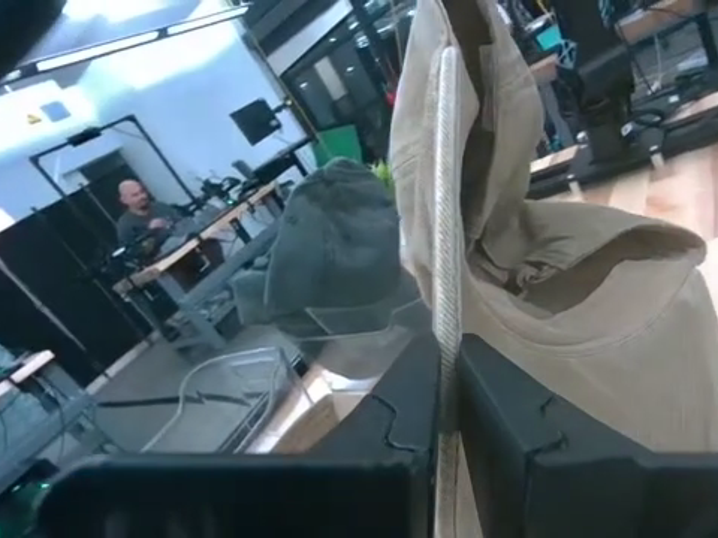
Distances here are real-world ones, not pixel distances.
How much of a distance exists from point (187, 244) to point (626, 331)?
3723 millimetres

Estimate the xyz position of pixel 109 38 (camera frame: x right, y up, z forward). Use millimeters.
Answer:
(-2074, 1938, 4266)

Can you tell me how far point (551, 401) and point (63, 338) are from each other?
474.7 centimetres

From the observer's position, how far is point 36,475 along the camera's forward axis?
2.507 m

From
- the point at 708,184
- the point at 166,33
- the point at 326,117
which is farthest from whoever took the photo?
the point at 326,117

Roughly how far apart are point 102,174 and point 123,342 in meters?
1.445

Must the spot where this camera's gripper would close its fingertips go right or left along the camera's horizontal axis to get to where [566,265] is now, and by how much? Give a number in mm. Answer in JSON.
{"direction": "right", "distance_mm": 54}

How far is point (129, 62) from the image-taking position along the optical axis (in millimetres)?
4389

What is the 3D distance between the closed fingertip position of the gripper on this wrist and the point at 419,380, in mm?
31

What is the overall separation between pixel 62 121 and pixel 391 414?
4.827 metres

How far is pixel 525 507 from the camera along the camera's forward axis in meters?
0.059

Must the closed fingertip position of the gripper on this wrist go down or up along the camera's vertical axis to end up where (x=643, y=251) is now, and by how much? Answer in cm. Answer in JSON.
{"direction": "up", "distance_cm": 2.7}

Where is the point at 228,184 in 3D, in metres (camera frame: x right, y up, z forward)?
(-1.089, 0.711, 4.213)

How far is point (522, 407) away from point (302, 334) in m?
0.439

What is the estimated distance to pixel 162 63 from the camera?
452.0 cm

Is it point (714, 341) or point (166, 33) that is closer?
point (714, 341)

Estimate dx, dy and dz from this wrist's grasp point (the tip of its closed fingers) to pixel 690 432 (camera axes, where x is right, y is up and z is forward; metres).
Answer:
(0.091, -0.035, 0.044)

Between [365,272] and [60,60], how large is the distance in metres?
4.637

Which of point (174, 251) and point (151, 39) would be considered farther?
point (151, 39)

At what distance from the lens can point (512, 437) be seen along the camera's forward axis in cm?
6.3

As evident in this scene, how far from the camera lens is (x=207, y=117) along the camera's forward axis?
468.8 centimetres

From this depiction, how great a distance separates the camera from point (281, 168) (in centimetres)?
463.4

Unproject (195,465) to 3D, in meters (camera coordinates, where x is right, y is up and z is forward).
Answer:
(-0.012, -0.014, 0.036)

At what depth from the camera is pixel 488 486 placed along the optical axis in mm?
77

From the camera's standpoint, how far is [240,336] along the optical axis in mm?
3901

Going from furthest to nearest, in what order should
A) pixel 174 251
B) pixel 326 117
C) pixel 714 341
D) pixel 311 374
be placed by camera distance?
pixel 326 117 → pixel 174 251 → pixel 311 374 → pixel 714 341

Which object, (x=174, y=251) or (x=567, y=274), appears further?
(x=174, y=251)
